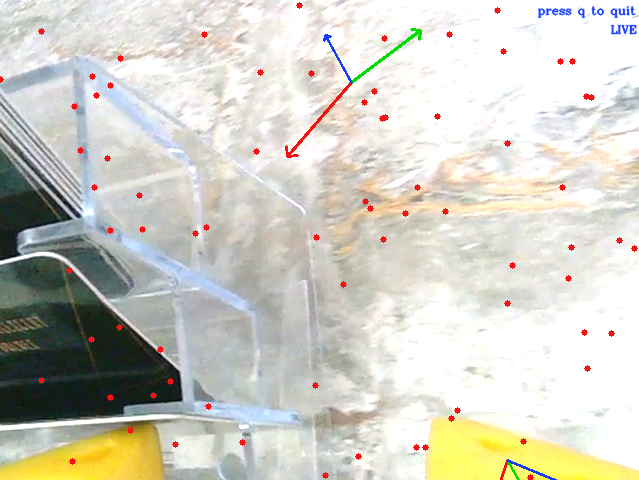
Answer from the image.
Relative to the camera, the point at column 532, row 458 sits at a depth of 3.0 inches.
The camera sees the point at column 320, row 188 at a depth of 6.3 inches.
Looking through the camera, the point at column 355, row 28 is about 6.5 inches away.
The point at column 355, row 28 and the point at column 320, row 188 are 2.0 inches apart.
